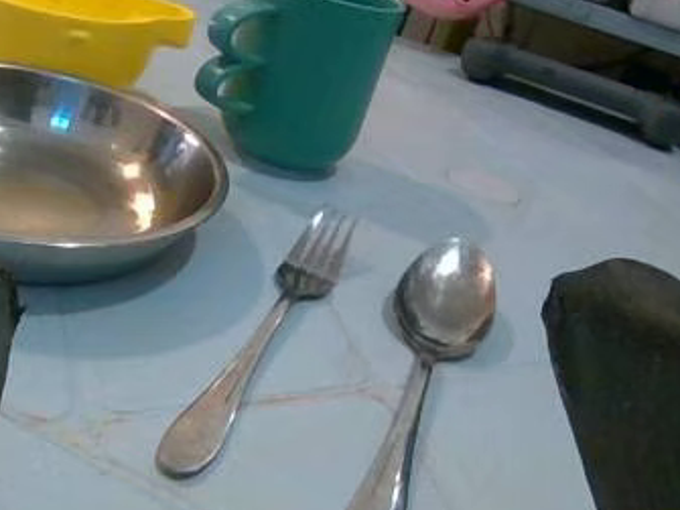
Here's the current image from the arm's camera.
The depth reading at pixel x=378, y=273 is 36.2cm.
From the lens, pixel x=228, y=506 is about 21.4cm away.
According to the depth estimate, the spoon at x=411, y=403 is 28.1cm from the camera.
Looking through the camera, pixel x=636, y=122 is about 74.2cm away.
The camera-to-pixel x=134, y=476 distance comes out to 21.2cm.
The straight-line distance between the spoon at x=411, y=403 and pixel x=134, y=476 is 10.4cm.
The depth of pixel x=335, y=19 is 38.5cm.
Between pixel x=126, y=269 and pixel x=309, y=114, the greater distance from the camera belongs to pixel x=309, y=114.
